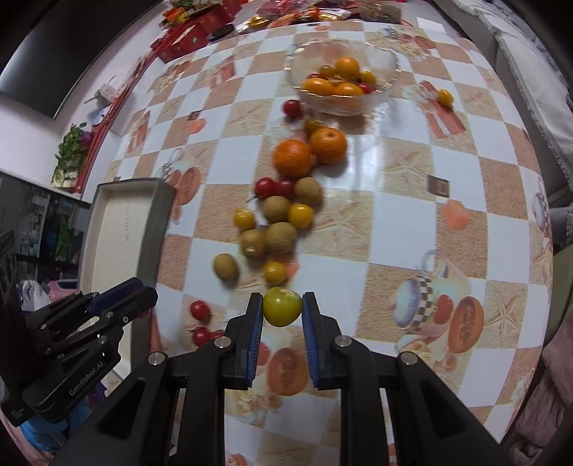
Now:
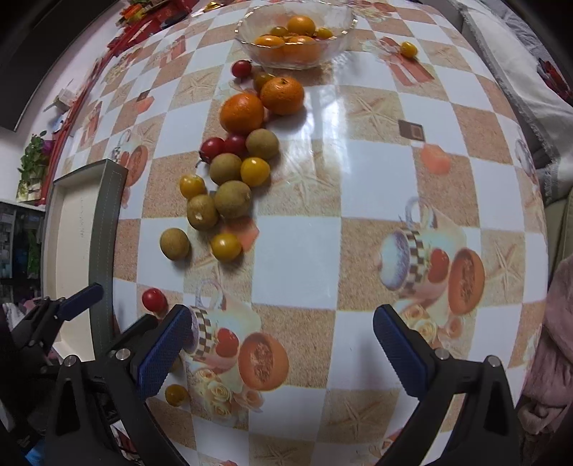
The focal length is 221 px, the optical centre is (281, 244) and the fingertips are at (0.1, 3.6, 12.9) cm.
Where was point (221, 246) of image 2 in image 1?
[268, 274]
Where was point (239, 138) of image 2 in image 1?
[288, 182]
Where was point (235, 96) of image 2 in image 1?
[286, 141]
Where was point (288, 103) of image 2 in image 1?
[333, 155]
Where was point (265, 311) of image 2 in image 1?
[296, 331]
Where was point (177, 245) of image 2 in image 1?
[229, 269]
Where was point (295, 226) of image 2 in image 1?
[330, 266]
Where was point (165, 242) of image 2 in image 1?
[219, 266]
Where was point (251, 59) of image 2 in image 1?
[301, 99]
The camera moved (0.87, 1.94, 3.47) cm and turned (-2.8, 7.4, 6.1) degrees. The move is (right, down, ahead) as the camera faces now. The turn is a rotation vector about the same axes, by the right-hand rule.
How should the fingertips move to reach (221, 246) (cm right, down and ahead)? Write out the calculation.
In image 1: (268, 274)
Lens distortion: small
Corrected for the turn = (268, 274) rotated by (2.8, -7.4, -6.1) degrees = (242, 266)
Shift in x = 242 - 221 = 21 px
Pixels from centre = 242 - 281 = -39 px
Depth = (focal length · move right - pixels from centre · move ahead) / shift = (221 · 0.87 - (-39) · 3.47) / 21 = (192.27 - (-135.33)) / 21 = 327.6 / 21 = 15.6 cm
Right of the camera = (x - centre x) · depth / focal length = (221 - 281) · 15.6 / 221 = -4.2 cm
Down from the camera = (y - centre y) · depth / focal length = (246 - 244) · 15.6 / 221 = 0.1 cm
From the fingertips = (right, down, depth) - fingertips = (-4.2, 0.1, 15.6) - (0.1, 3.6, 12.9) = (-4.3, -3.5, 2.7) cm
Would closing now pinch that exact spot? no
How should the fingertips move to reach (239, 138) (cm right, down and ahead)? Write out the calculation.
In image 1: (288, 182)
Lens distortion: too large to triangulate
Estimated depth ≈ 16.0 cm
Right of the camera ≈ -3.3 cm
Down from the camera ≈ -8.5 cm
From the fingertips = (right, down, depth) - fingertips = (-3.3, -8.5, 16.0) - (0.1, 3.6, 12.9) = (-3.4, -12.1, 3.1) cm
Would closing now pinch that exact spot? no
